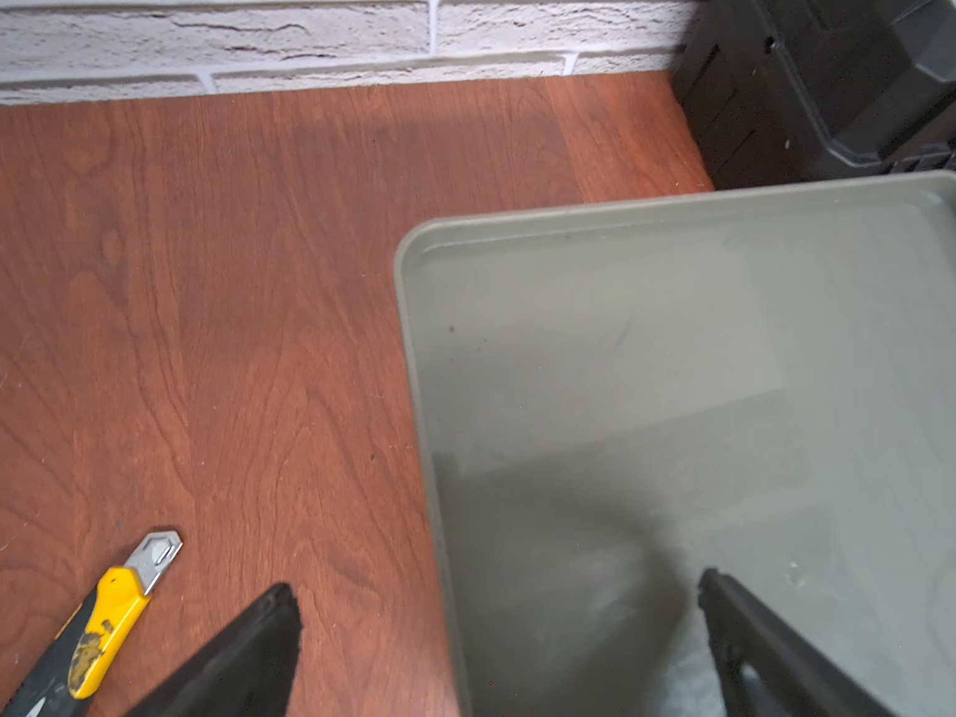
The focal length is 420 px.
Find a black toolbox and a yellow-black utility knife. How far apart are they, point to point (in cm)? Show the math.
Black toolbox: pixel (832, 80), depth ~ 28.5 cm
Yellow-black utility knife: pixel (56, 692), depth ~ 22.1 cm
Offset across the image ~ 57.5 cm
Depth offset = 28.5 - 22.1 = 6.4 cm
Total distance = sqrt(offset across the image**2 + depth offset**2) = sqrt(57.5**2 + 6.4**2) = 57.9 cm
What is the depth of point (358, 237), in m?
0.339
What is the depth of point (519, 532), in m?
0.104
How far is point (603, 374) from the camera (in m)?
0.117
